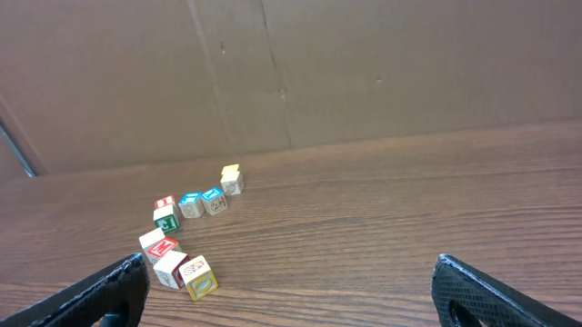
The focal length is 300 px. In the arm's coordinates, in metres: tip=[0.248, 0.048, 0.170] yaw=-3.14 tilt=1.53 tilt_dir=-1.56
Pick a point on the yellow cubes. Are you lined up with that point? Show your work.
Yellow cubes: pixel (232, 174)
Spot straight below the gripper: below the picture
Gap right in the picture: about -0.139 m
Gap up in the picture: about 0.389 m
Picture right, in the arm's axes = (cos(yaw), sin(yaw)) = (cos(-3.14), sin(-3.14)) = (-1.000, -0.002)
Picture up, in the arm's axes = (-sin(yaw), cos(yaw)) = (0.002, -1.000)
Move = gap right * picture right + gap up * picture up = -0.139 * (-1.000, -0.002) + 0.389 * (0.002, -1.000) = (0.140, -0.389) m
Target = tip + move = (0.248, 0.048) + (0.140, -0.389) = (0.388, -0.341) m
Distance to move = sqrt(0.140^2 + (-0.389)^2) = 0.413 m
Lined up (within 0.02 m)? 0.413 >= 0.02, so no
